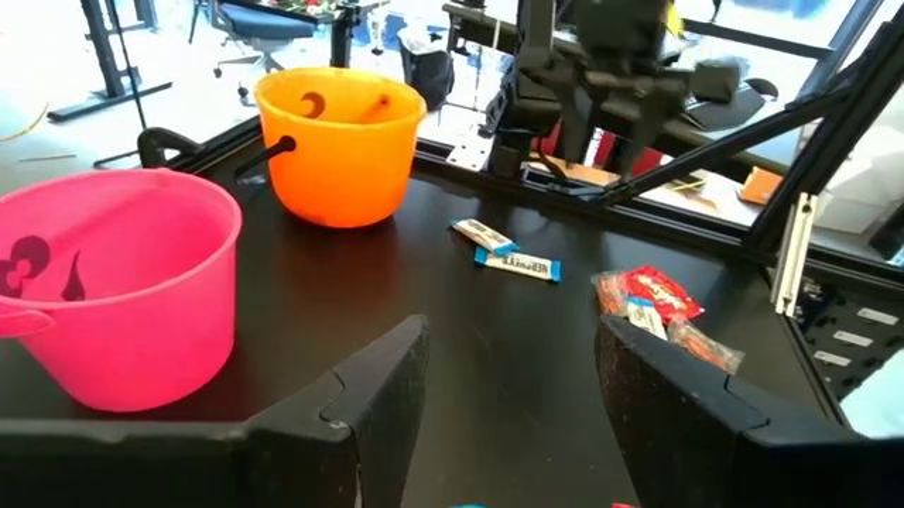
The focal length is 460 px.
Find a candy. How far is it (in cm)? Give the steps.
Location: (534, 267)
Edge pixels: (475, 254), (560, 272)
Apparent span = sqrt((560 - 475)^2 + (272 - 254)^2) = 87 px
True span ≈ 9.8 cm
Distance from the camera = focal length * true span / apparent span = 460 * 9.8 / 87 = 51.8 cm
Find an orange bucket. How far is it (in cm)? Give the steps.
Location: (321, 160)
Edge pixels: (269, 148), (414, 148)
Apparent span = 414 - 269 = 145 px
True span ≈ 14.2 cm
Distance from the camera = focal length * true span / apparent span = 460 * 14.2 / 145 = 45.0 cm
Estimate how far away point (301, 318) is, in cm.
40.1
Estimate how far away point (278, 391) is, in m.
0.34
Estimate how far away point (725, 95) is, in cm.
34.5
